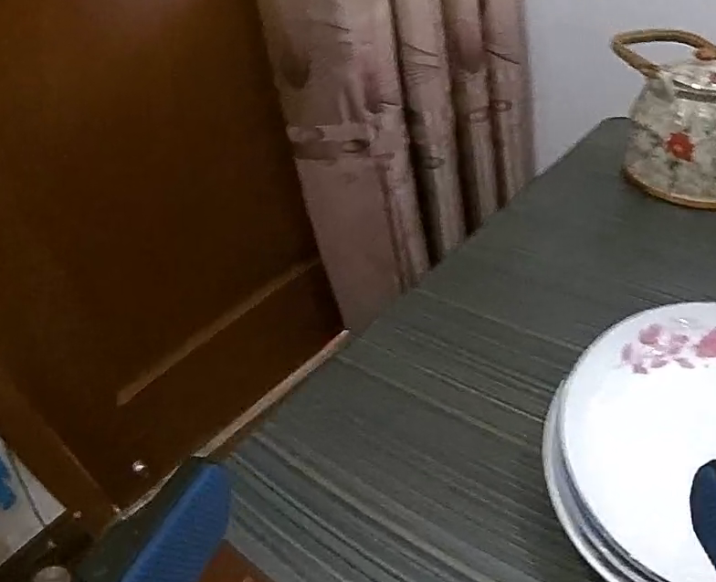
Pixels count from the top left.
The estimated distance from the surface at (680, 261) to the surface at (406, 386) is 23.3 cm.
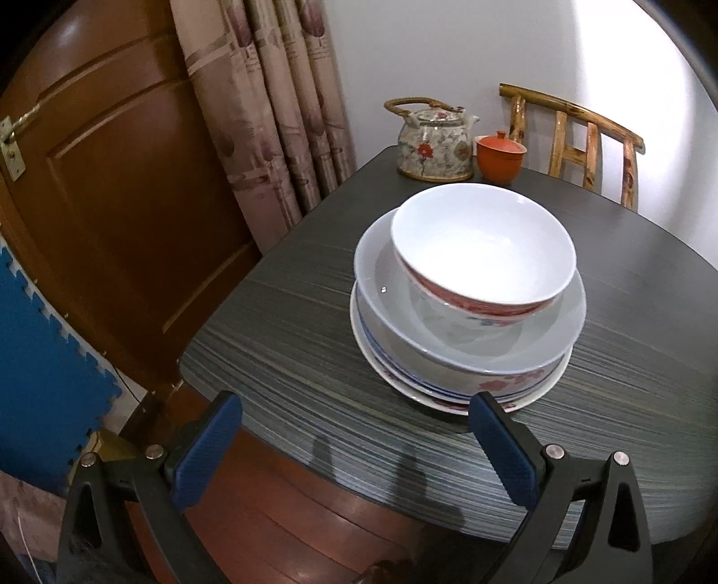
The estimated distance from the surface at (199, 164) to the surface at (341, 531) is 109.2 cm.
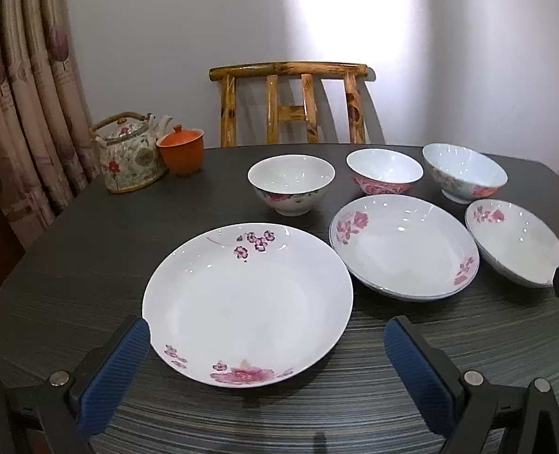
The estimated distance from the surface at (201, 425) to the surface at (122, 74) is 95.4 cm.
